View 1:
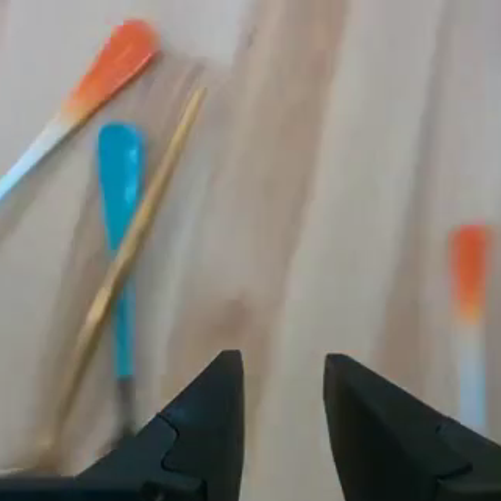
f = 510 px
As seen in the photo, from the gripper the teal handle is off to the left.
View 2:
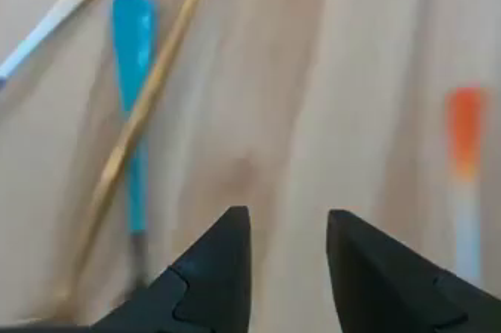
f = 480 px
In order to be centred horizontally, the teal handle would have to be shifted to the right.
